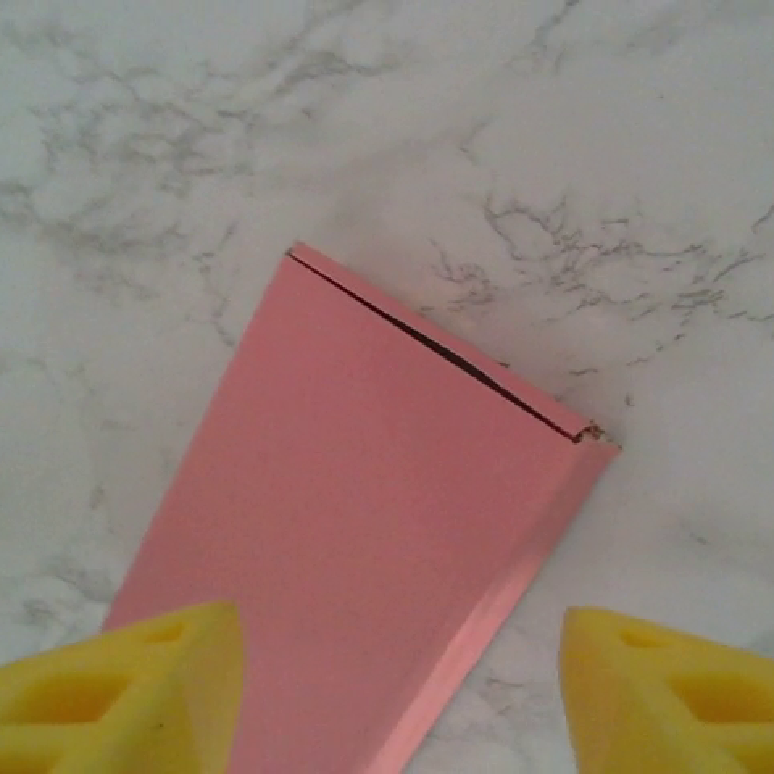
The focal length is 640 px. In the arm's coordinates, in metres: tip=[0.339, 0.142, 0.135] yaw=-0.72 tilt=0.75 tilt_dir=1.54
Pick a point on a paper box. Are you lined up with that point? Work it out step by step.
Paper box: pixel (368, 550)
Spot straight below the gripper: (606, 548)
Offset right in the picture ≈ -0.072 m
Offset up in the picture ≈ -0.002 m
Picture right, in the arm's axes = (cos(yaw), sin(yaw)) = (cos(-0.72), sin(-0.72)) = (0.752, -0.659)
Picture up, in the arm's axes = (-sin(yaw), cos(yaw)) = (0.659, 0.752)
Move = offset right × picture right + offset up × picture up = -0.072 × (0.752, -0.659) + (-0.002) × (0.659, 0.752) = (-0.055, 0.046) m
Goal = tip + move = (0.339, 0.142) + (-0.055, 0.046) = (0.284, 0.188) m
Distance to move = √((-0.055)² + 0.046²) = 0.072 m
Lined up (within 0.02 m)? 0.072 ≥ 0.02, so no
